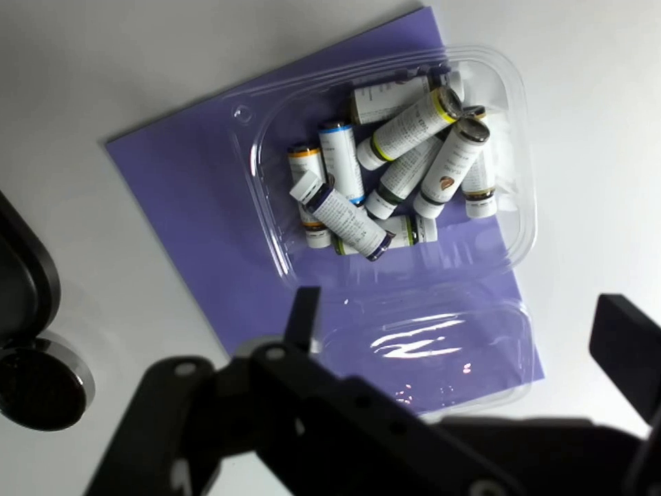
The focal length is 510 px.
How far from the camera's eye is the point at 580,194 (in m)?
0.375

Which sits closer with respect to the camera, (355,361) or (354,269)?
(354,269)

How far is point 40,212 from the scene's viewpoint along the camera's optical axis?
16.71 inches

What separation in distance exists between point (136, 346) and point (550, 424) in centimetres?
43.7

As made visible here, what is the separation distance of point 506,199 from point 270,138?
18.5 centimetres

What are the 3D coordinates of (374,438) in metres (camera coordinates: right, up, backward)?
(0.007, -0.031, -0.082)

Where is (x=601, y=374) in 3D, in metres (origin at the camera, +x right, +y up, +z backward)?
(0.243, -0.113, -0.437)

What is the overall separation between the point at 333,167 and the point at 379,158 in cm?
3.3

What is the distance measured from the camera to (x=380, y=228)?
0.360m

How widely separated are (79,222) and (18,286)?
0.070 meters

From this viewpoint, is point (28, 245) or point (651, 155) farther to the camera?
point (28, 245)

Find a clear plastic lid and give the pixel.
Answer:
(418, 348)

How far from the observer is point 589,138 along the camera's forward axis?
1.174 ft

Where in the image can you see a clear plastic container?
(510,173)

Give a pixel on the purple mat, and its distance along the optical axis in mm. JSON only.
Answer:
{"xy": [197, 226], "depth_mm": 414}

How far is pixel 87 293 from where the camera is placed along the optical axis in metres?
0.452

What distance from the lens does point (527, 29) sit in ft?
1.096

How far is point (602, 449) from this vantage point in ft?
0.284

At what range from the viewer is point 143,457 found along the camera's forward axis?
8.6cm

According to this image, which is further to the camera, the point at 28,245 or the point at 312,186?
the point at 28,245
